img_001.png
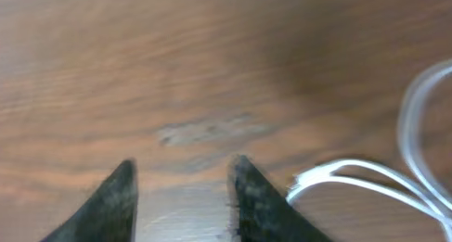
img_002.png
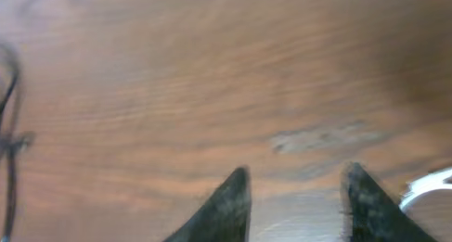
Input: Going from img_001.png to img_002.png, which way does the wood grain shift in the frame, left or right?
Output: right
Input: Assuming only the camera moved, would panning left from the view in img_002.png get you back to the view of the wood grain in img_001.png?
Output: no
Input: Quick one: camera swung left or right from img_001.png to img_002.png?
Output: left
